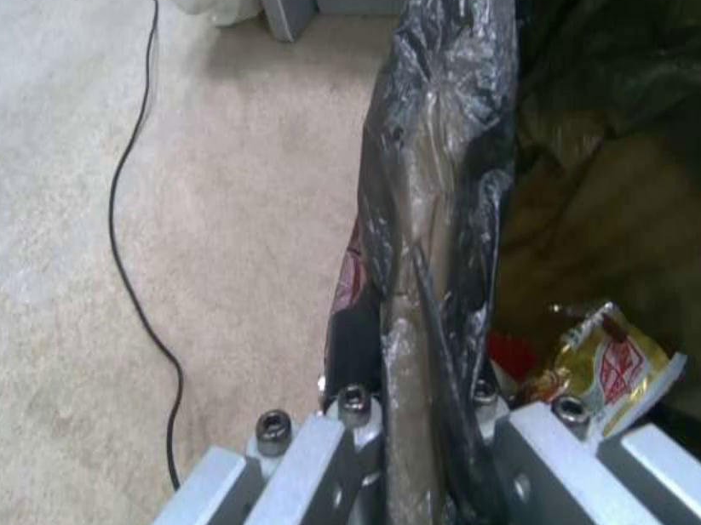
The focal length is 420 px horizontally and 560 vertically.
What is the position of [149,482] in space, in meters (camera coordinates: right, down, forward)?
(-0.241, 0.198, 0.488)

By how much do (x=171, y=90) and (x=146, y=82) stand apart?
0.07 metres

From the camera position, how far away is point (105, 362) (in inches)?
22.31

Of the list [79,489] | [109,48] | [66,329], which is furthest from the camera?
[109,48]

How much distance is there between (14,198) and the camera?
730mm

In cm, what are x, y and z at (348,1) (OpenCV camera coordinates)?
(-0.3, -38.2, 81.7)

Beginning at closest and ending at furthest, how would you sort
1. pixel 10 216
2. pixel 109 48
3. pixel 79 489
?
1. pixel 79 489
2. pixel 10 216
3. pixel 109 48

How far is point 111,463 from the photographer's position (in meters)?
0.50

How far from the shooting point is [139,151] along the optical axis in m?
0.74

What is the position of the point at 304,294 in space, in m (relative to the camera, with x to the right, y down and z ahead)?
(-0.063, 0.034, 0.573)

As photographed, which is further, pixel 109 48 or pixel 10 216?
pixel 109 48

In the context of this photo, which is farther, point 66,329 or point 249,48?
point 249,48

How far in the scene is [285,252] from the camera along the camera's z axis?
60.9cm

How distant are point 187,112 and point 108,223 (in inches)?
8.24

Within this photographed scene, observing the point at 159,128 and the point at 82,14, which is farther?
the point at 82,14

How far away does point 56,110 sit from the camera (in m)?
0.83

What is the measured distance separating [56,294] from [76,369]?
4.61 inches

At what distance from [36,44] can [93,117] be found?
0.32 metres

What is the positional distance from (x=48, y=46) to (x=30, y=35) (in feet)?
0.28

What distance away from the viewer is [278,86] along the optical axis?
0.77 meters

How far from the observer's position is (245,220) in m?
0.64

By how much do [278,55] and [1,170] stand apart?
535mm

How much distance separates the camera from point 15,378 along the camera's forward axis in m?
0.57
